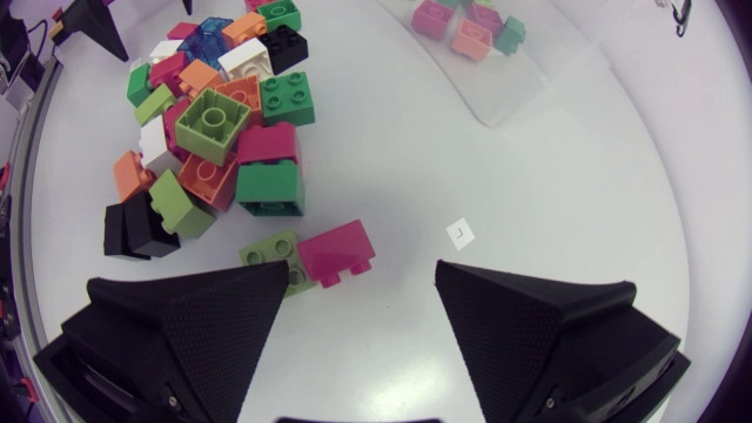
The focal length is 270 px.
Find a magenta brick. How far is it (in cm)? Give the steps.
Pixel: (335, 252)
Edges: (305, 268), (369, 241)
Size in pixels = sqrt((369 - 305)^2 + (268 - 241)^2) = 69 px
Physical size ≈ 3.3 cm
Depth = focal length * physical size / size in pixels = 270 * 3.3 / 69 = 12.9 cm
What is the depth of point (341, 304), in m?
0.140
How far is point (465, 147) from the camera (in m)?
0.179
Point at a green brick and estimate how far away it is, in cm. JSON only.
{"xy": [213, 121], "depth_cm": 12.5}
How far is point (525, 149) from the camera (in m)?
0.186
